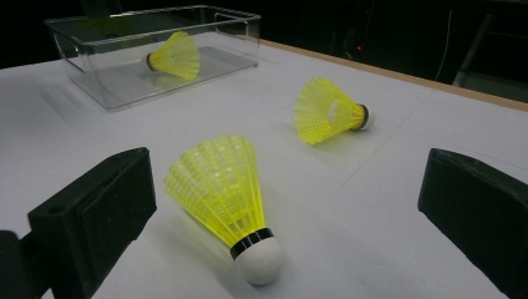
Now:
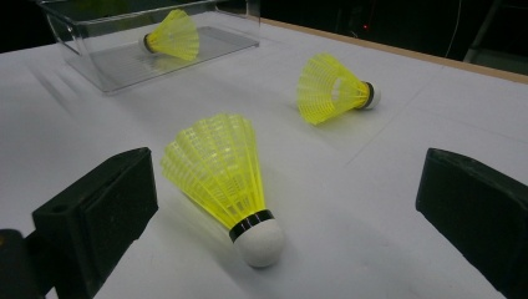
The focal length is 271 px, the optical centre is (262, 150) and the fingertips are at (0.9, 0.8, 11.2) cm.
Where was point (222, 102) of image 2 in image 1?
[222, 121]
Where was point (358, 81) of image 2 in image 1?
[353, 104]
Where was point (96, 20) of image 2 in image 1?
[102, 41]
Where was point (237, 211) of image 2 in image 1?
[238, 228]
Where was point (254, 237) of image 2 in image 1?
[254, 255]
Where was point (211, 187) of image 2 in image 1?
[213, 205]
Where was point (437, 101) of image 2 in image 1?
[428, 123]
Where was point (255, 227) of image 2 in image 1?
[256, 245]
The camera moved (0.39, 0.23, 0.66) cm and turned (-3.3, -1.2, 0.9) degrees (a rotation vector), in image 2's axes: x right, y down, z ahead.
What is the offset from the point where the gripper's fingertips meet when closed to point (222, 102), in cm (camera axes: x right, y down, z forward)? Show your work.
Same point in image 1: (222, 121)
Lens distortion: small
Without the rotation = (222, 121) rotated by (3.3, 1.2, -0.9) degrees = (227, 106)
Disparity in x = 227 − 222 = 5 px, too small to triangulate
Depth by eye ≈ 29.1 cm
Right of the camera = (x − centre x) × depth / focal length = (222 − 262) × 29.1 / 271 = -4.3 cm
Down from the camera = (y − centre y) × depth / focal length = (102 − 150) × 29.1 / 271 = -5.2 cm
From the fingertips = (right, down, depth) − fingertips = (-4.3, -5.2, 29.1) − (0.9, 0.8, 11.2) = (-5.2, -6.0, 17.9) cm
Would the fingertips close on that exact spot? no
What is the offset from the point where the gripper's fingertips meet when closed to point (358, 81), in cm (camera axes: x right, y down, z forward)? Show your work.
Same point in image 1: (353, 104)
Lens distortion: small
Without the rotation = (353, 104) rotated by (3.3, 1.2, -0.9) degrees = (360, 86)
Disparity in y = 86 − 81 = 5 px, too small to triangulate
Depth by eye ≈ 25.4 cm
Right of the camera = (x − centre x) × depth / focal length = (358 − 262) × 25.4 / 271 = 9.0 cm
Down from the camera = (y − centre y) × depth / focal length = (81 − 150) × 25.4 / 271 = -6.5 cm
From the fingertips = (right, down, depth) − fingertips = (9.0, -6.5, 25.4) − (0.9, 0.8, 11.2) = (8.1, -7.3, 14.2) cm
Would the fingertips close on that exact spot? no
